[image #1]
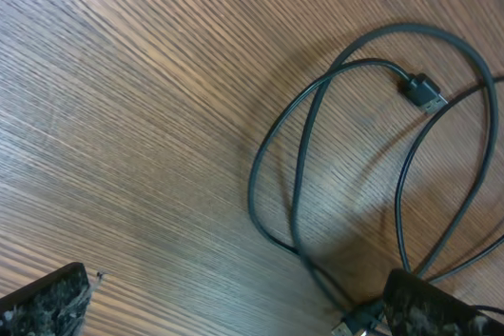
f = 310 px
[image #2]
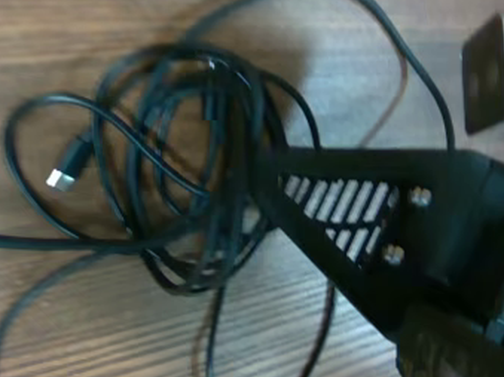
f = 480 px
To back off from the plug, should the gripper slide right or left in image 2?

right

